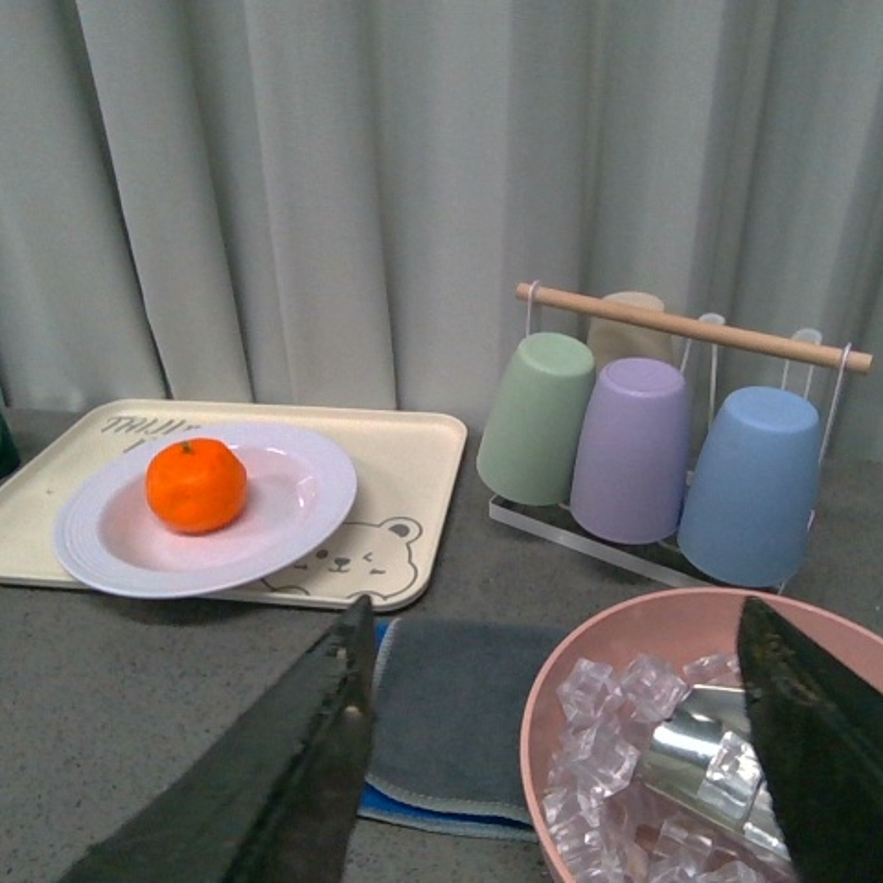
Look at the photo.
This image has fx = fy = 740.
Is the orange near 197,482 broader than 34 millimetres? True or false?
True
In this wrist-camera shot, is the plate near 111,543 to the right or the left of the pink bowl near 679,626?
left
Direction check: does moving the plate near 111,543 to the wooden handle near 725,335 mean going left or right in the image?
right
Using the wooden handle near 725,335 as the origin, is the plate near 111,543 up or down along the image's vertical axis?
down
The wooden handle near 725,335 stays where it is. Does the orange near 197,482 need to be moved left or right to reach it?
right
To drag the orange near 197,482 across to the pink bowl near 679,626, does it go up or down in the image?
down
